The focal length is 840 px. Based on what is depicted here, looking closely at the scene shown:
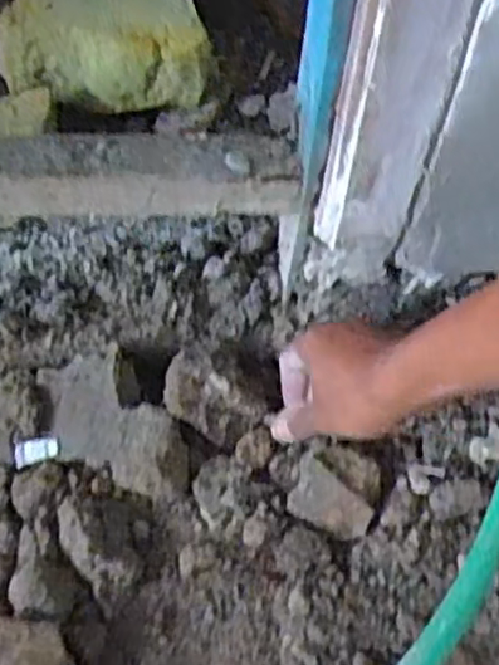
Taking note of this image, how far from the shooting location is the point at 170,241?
0.600 m

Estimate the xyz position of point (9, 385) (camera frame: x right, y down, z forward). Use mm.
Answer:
(-160, 34, 577)

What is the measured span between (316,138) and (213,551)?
0.877 ft

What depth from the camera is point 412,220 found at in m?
0.487

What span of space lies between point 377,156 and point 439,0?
0.100m

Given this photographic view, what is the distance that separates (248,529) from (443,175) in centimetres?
25.6

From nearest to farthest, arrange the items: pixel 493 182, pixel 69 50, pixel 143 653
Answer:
pixel 493 182 → pixel 143 653 → pixel 69 50

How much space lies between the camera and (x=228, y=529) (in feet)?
1.801

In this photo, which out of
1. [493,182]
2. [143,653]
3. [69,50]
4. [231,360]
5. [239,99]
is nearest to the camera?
[493,182]

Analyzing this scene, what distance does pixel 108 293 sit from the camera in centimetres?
59.0

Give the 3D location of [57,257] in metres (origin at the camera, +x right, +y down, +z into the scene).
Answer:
(-0.135, -0.054, 0.596)

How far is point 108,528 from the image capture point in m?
0.541

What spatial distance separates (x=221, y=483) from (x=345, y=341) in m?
0.133

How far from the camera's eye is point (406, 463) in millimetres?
554

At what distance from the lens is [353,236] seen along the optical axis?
49.9 cm

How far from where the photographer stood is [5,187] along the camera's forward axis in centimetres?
46.9

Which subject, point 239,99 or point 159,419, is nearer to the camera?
point 159,419

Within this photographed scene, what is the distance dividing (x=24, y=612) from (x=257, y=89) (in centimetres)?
47.5

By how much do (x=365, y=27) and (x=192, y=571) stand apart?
34.4cm

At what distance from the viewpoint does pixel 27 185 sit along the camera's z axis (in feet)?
1.537

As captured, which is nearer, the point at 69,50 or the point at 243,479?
the point at 243,479

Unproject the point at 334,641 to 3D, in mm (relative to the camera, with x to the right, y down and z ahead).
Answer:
(51, 181, 512)

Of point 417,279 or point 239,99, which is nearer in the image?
point 417,279
